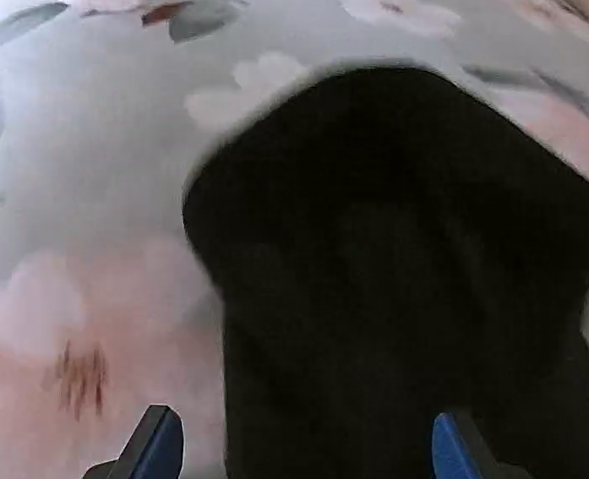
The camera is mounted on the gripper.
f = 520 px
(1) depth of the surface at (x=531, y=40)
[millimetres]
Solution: The depth is 716 millimetres.
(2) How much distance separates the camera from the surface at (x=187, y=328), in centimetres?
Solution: I'd say 31.3 centimetres.
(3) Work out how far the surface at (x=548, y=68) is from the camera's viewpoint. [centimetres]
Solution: Depth: 65.2 centimetres.
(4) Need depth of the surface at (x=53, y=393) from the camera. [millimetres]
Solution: It's roughly 272 millimetres from the lens.
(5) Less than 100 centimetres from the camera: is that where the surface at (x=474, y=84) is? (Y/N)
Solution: Y
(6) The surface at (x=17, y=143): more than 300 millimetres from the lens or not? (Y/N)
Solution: Y
